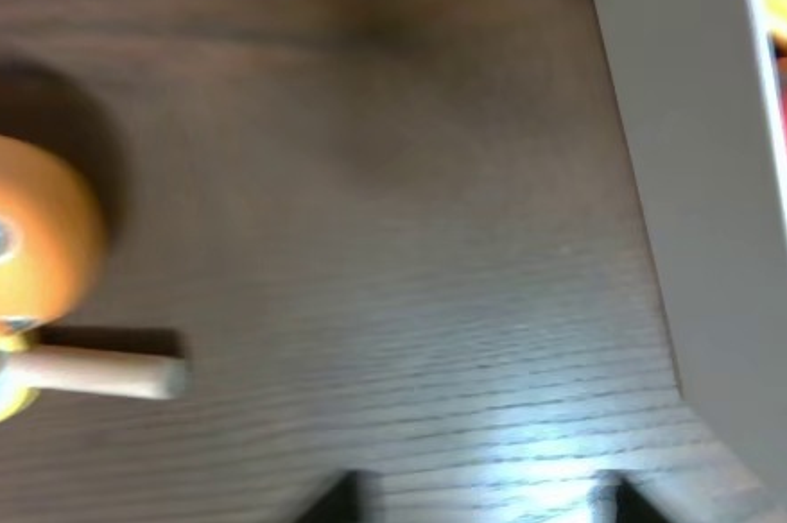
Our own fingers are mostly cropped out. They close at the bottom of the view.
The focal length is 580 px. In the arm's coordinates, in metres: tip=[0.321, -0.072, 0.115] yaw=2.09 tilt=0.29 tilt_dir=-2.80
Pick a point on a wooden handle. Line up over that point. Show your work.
Wooden handle: at (60, 368)
Spot straight below the gripper: (456, 327)
Gap right in the image ≈ -0.140 m
Gap up in the image ≈ -0.011 m
Image right, in the arm's axes = (cos(yaw), sin(yaw)) = (cos(2.09), sin(2.09)) = (-0.496, 0.868)
Image up, in the arm's axes = (-sin(yaw), cos(yaw)) = (-0.868, -0.496)
Move = gap right · image right + gap up · image up = -0.140 · (-0.496, 0.868) + (-0.011) · (-0.868, -0.496) = (0.079, -0.116) m
New position = tip + move = (0.321, -0.072) + (0.079, -0.116) = (0.400, -0.188) m
Length of the move = √(0.079² + (-0.116)²) = 0.140 m
Lined up already (within 0.02 m)? 0.140 ≥ 0.02, so no
